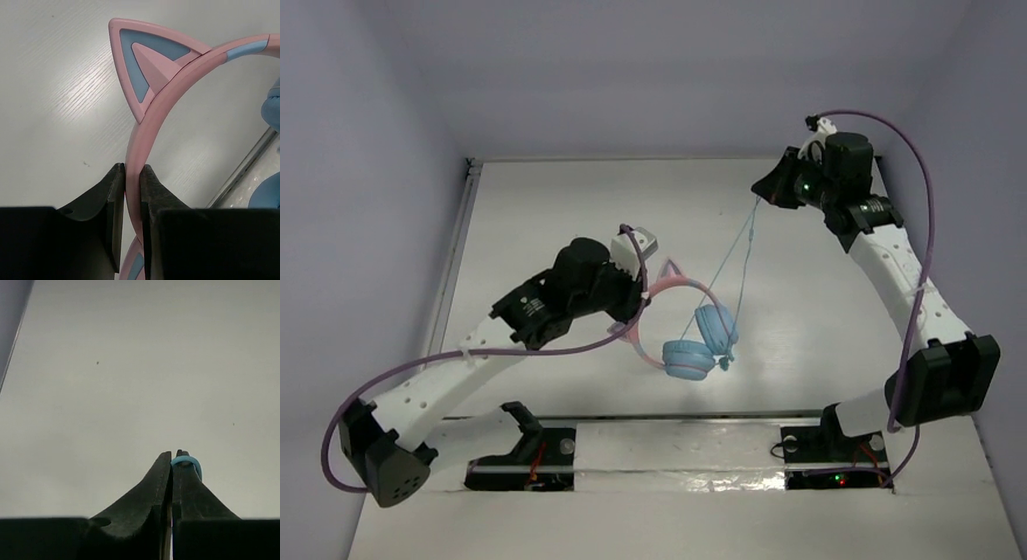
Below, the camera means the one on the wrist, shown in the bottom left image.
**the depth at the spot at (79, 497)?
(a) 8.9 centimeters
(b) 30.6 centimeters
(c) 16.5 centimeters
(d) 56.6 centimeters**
d

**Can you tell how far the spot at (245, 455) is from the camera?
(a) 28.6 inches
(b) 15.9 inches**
b

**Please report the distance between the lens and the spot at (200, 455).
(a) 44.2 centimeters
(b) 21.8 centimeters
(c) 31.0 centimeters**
a

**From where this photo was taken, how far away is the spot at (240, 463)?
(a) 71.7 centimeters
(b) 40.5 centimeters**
b

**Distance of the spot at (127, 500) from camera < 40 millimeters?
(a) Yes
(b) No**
b

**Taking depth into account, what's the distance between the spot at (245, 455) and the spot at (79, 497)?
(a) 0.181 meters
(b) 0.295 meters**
b

